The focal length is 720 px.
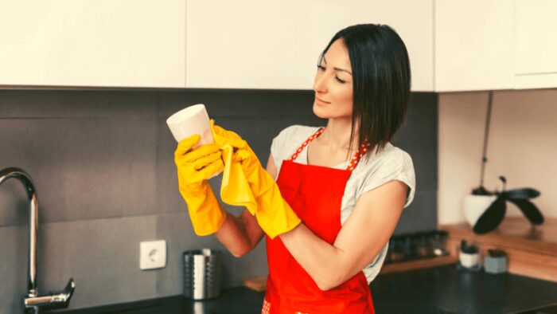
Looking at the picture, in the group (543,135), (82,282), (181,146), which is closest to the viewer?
(181,146)

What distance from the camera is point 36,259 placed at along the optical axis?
1793 mm

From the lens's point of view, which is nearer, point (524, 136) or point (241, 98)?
point (241, 98)

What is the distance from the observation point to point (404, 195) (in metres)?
1.54

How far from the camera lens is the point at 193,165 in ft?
4.40

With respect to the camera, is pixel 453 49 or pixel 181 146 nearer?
pixel 181 146

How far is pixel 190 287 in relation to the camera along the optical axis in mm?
2039

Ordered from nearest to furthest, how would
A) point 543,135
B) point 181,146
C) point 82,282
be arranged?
point 181,146
point 82,282
point 543,135

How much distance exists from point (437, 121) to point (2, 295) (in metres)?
1.57

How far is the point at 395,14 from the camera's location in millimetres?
2070

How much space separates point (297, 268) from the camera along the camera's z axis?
1.61 meters

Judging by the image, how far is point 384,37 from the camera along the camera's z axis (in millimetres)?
1512

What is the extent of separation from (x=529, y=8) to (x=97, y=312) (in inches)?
56.2

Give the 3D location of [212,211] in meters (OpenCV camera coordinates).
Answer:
(-0.14, 0.11, 1.48)

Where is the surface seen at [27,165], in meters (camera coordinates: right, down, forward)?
(-0.64, 0.02, 1.84)

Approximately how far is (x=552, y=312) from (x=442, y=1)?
0.95 m

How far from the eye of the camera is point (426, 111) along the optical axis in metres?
2.59

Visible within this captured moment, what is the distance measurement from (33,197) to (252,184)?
671mm

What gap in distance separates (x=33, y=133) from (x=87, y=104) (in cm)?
16

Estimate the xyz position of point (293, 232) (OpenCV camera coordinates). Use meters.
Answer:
(0.03, 0.15, 1.41)

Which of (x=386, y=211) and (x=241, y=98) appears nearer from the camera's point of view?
(x=386, y=211)

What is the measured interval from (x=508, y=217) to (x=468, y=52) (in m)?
0.81

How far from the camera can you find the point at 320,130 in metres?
1.75
